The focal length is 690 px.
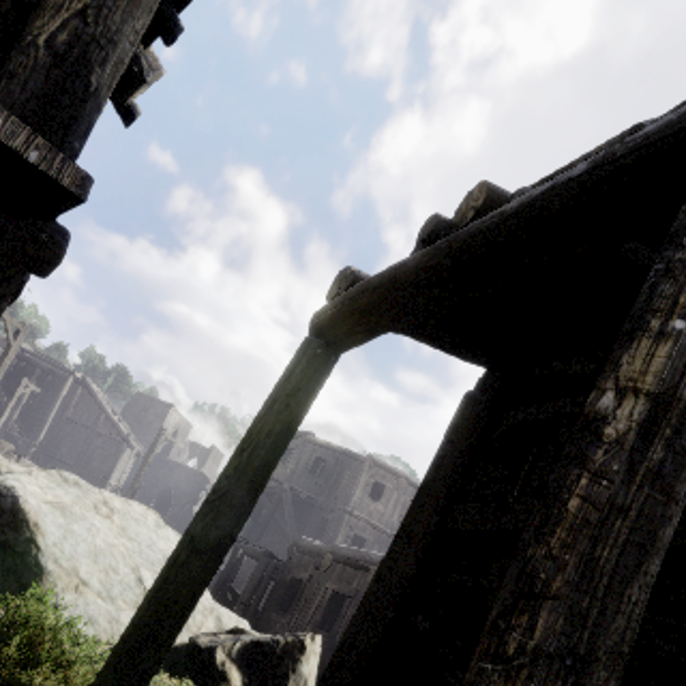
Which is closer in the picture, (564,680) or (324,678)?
(564,680)

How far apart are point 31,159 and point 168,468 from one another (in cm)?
5980

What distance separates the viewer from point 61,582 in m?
9.92

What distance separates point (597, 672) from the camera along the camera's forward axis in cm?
222

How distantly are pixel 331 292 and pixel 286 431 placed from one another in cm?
163

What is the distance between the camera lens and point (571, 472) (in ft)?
8.33

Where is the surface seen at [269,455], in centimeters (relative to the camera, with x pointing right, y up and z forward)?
(-75, -111, 662)

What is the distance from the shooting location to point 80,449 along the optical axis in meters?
45.4

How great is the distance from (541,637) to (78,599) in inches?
376

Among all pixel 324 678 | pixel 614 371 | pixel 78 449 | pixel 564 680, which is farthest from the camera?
pixel 78 449

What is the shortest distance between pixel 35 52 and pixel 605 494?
3300mm

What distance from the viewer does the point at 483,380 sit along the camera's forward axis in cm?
817

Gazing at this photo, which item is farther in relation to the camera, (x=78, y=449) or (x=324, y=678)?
(x=78, y=449)

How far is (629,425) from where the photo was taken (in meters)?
2.56

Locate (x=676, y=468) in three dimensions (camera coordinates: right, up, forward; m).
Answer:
(1.11, -0.43, 2.51)

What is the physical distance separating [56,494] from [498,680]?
1110cm

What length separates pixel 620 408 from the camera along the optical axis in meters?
2.62

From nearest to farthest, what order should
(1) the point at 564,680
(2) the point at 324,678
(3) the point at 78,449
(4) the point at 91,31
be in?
(1) the point at 564,680 → (4) the point at 91,31 → (2) the point at 324,678 → (3) the point at 78,449

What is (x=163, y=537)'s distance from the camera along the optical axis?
13230 mm

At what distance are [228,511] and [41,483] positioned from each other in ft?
22.3

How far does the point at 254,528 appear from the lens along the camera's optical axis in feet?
121

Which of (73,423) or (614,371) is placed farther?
(73,423)

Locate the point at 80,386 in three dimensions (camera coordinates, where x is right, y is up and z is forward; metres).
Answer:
(-18.95, -3.22, 46.90)
